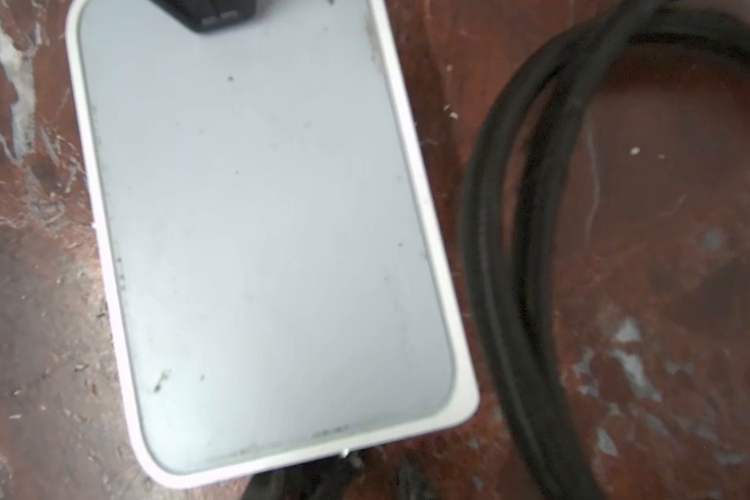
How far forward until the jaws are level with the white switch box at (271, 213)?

0.7 in

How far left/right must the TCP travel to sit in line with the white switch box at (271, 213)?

Left by 0.5 in

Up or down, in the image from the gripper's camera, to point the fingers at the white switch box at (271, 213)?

Up

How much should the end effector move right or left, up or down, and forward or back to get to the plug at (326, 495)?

Left by 0.0 in / down by 0.3 in / back by 0.1 in

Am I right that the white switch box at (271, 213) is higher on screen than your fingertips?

Yes

